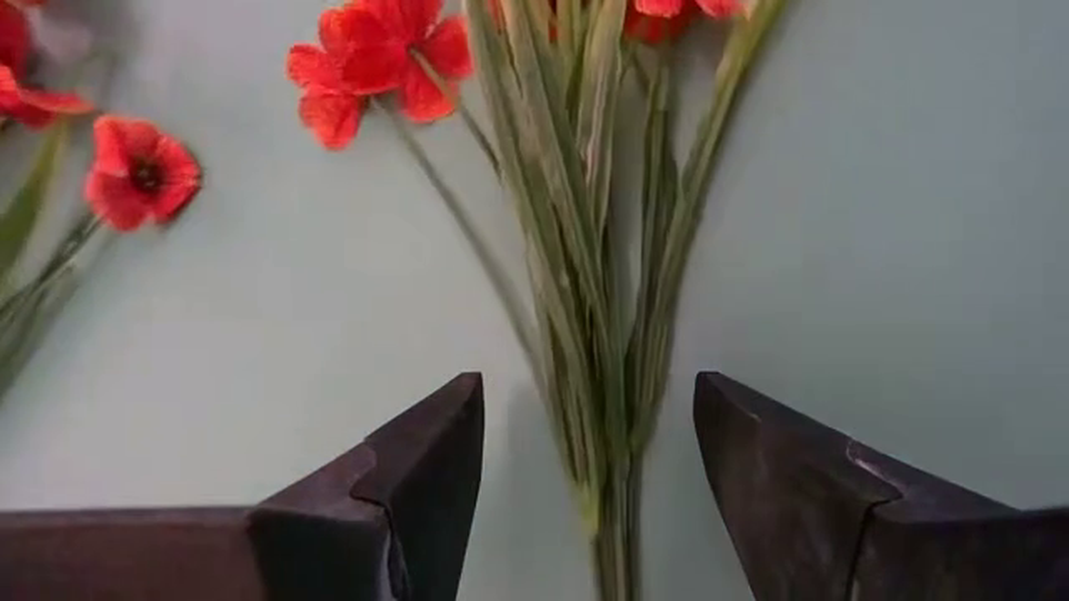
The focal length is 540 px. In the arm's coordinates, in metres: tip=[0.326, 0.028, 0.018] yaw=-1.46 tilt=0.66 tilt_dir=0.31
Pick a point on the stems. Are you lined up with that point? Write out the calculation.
Stems: at (610, 484)
Spot straight below the gripper: (595, 409)
Error right in the picture ~ 0.002 m
Error up in the picture ~ -0.017 m
Picture right, in the arm's axes = (cos(yaw), sin(yaw)) = (cos(-1.46), sin(-1.46)) = (0.111, -0.994)
Picture up, in the arm's axes = (-sin(yaw), cos(yaw)) = (0.994, 0.111)
Move = error right * picture right + error up * picture up = 0.002 * (0.111, -0.994) + (-0.017) * (0.994, 0.111) = (-0.017, -0.004) m
Target = tip + move = (0.326, 0.028) + (-0.017, -0.004) = (0.309, 0.024) m
Length of the move = sqrt((-0.017)**2 + (-0.004)**2) = 0.017 m
Lined up (within 0.02 m)? 0.017 < 0.02, so yes
